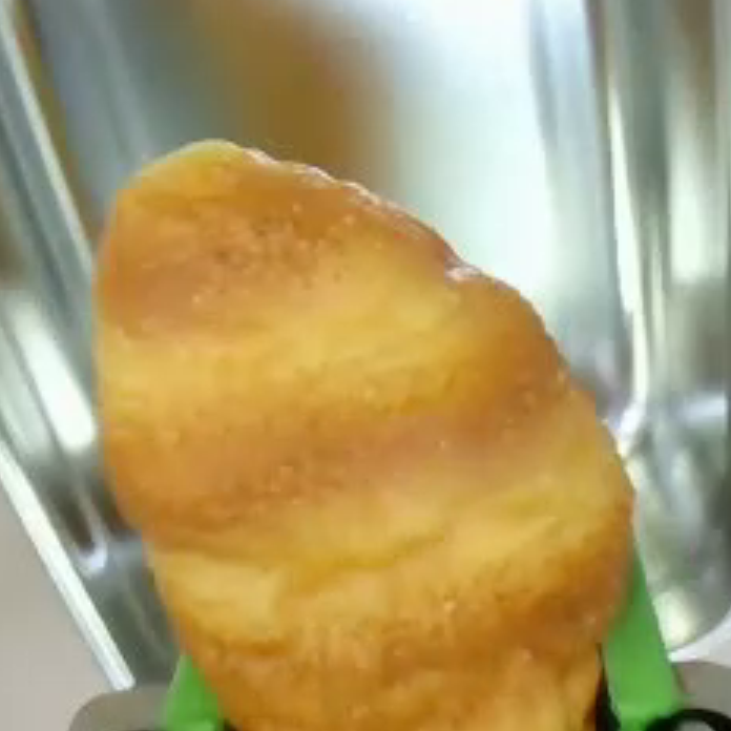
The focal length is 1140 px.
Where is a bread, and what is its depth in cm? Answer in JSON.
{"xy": [367, 477], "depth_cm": 10.5}
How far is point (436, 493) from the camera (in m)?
0.106
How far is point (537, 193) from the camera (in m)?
0.216
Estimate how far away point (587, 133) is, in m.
0.210
